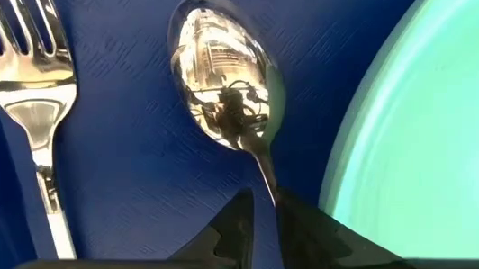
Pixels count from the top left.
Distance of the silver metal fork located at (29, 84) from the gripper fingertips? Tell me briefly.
Approximately 8.7 centimeters.

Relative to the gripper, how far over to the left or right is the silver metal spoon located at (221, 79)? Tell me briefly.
1.4 centimeters left to line up with the silver metal spoon located at (221, 79).

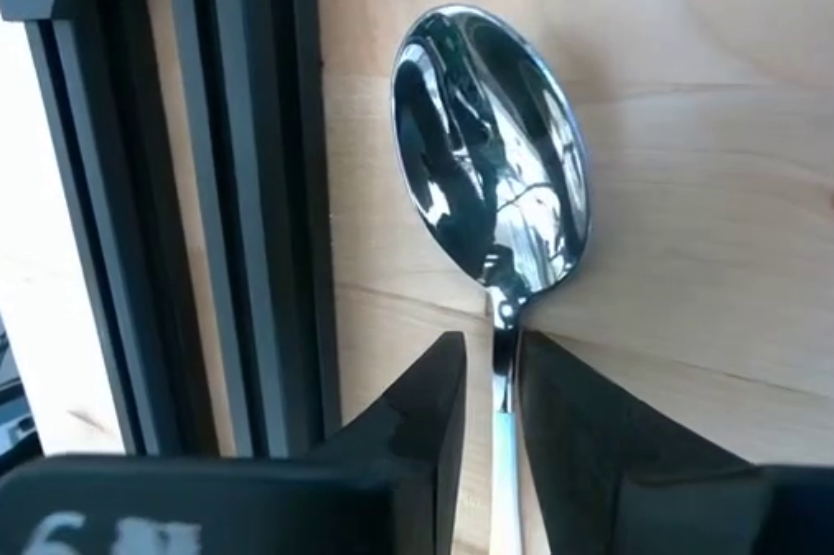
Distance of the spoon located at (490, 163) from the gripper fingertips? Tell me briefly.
Approximately 4.1 centimeters.

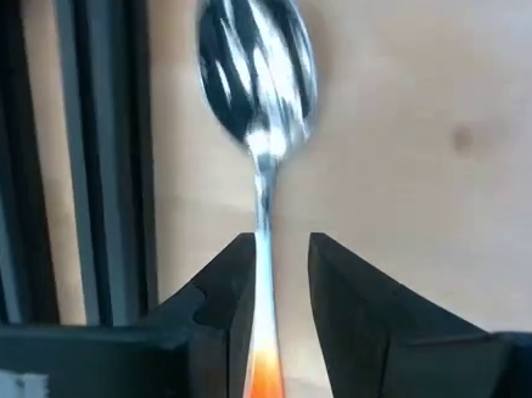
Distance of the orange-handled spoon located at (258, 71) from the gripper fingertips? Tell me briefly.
Approximately 5.1 centimeters.

